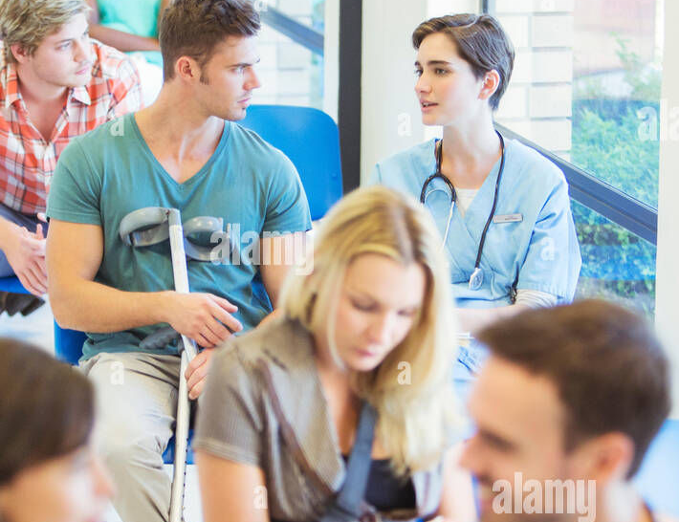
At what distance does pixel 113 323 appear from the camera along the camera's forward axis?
2.84 metres

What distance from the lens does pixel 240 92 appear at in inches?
116

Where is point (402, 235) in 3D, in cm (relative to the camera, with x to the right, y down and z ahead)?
(7, -3, 171)

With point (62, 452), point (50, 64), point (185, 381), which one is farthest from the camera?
point (50, 64)

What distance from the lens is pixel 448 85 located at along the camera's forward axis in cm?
308

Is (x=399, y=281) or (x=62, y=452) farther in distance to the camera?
(x=399, y=281)

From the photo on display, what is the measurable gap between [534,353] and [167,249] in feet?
5.90

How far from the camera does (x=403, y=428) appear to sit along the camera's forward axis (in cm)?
180

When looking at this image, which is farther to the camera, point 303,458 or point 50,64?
point 50,64

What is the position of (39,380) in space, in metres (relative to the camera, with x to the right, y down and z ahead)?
(-0.24, 0.09, 1.12)

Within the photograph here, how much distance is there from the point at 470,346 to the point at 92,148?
875mm

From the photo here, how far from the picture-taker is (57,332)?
3107mm

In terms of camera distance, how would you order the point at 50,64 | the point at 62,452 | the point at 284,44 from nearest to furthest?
the point at 62,452
the point at 50,64
the point at 284,44

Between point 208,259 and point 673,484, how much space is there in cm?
127

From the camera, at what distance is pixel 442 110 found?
3.08 metres

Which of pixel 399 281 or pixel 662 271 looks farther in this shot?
pixel 662 271

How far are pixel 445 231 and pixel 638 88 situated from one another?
2.36ft

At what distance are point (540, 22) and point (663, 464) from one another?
8.06ft

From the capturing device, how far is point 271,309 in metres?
3.04

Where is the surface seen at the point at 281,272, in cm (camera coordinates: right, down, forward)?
(-12, 2, 300)

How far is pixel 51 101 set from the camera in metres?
3.80

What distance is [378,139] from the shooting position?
4.75 meters

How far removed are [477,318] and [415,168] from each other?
43cm
